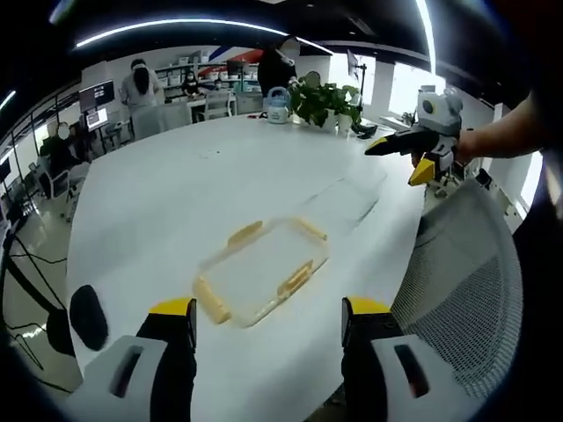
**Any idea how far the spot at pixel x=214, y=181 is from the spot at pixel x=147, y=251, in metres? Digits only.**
0.225

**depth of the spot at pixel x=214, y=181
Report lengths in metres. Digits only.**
0.411

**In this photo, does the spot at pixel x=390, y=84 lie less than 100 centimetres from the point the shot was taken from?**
No

